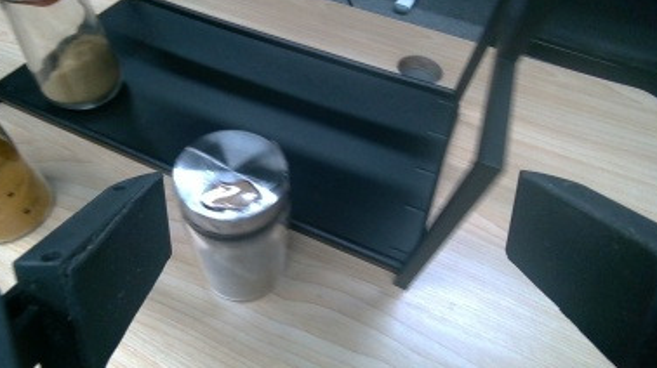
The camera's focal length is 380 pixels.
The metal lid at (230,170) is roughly 5 centimeters across.
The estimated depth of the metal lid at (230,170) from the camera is 17 centimeters.
